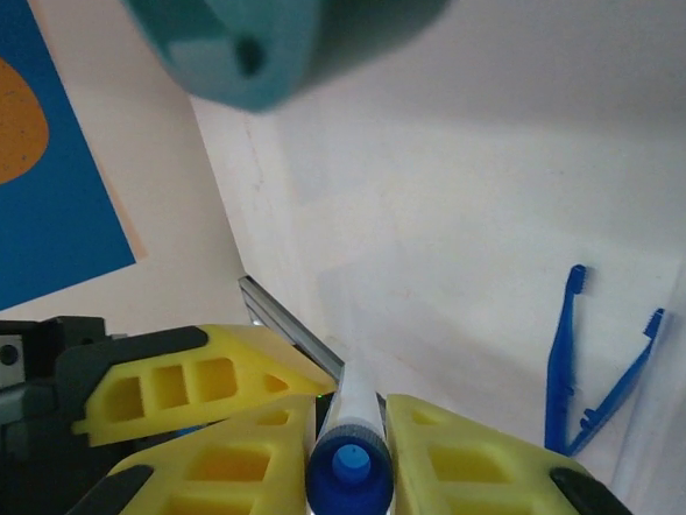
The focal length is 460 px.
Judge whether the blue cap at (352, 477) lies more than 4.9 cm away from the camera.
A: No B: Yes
B
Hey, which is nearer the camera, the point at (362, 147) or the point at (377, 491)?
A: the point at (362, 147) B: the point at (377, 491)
B
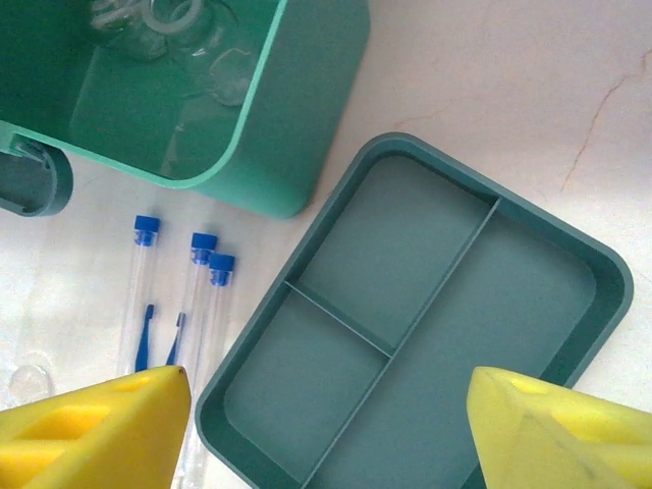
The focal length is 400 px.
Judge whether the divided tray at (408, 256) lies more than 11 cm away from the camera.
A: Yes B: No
A
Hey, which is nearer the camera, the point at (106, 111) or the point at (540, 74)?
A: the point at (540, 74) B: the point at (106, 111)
A
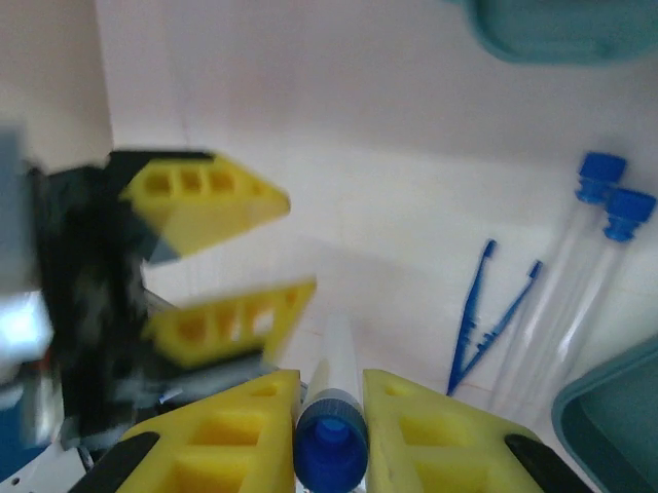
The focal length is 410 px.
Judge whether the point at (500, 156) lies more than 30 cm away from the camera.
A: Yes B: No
B
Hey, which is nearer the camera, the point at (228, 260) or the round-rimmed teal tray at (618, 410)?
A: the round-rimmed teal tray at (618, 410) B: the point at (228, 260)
A
